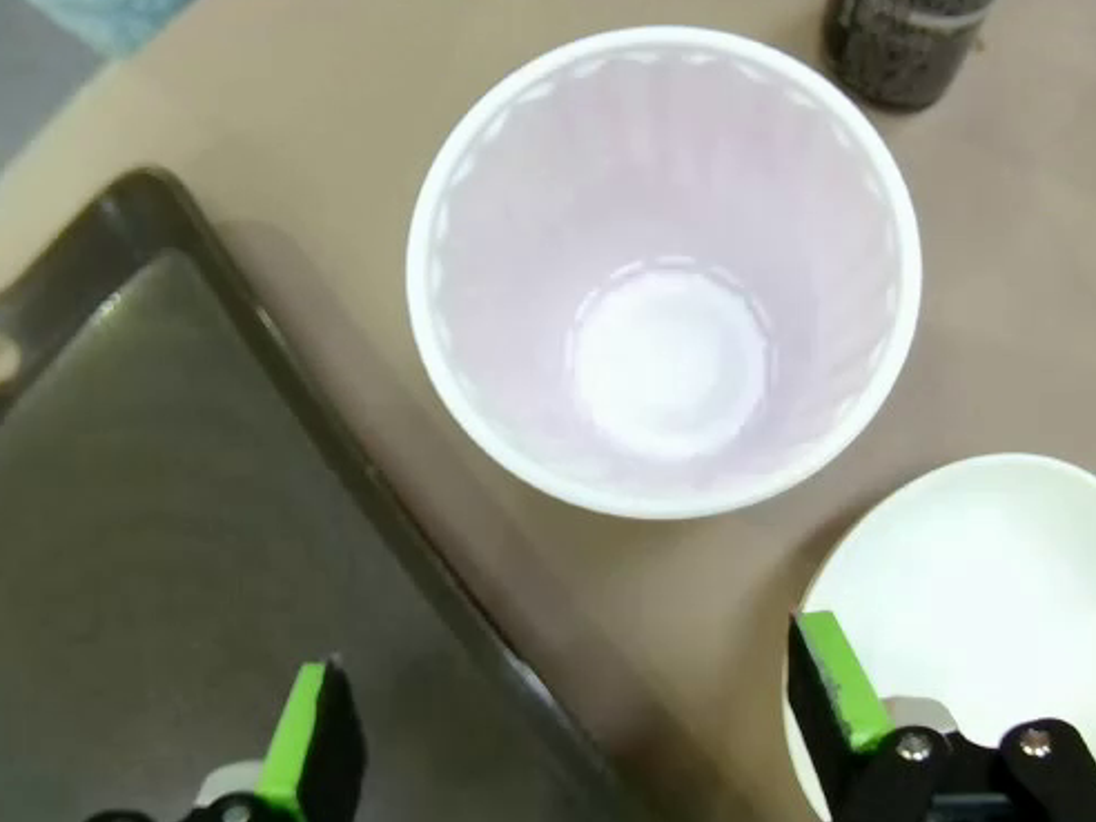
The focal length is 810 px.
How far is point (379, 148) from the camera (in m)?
0.276
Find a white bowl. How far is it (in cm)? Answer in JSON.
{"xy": [664, 250], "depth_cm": 24.5}
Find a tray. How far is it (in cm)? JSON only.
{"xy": [76, 611], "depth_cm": 25.5}
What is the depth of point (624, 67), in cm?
15.9
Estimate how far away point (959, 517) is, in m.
0.192
